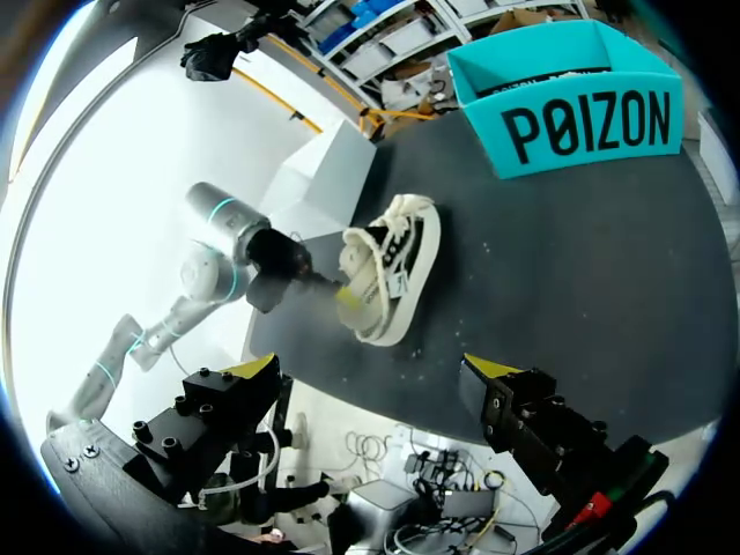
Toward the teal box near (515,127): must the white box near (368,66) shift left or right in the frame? right
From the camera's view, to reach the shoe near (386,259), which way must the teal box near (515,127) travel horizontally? left
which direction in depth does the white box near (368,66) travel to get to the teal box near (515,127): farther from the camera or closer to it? closer
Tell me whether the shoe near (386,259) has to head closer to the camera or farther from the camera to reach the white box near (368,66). farther
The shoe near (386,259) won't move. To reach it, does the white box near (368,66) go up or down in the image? down
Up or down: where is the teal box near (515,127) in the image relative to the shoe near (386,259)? up
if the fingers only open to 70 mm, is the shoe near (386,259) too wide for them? Yes.
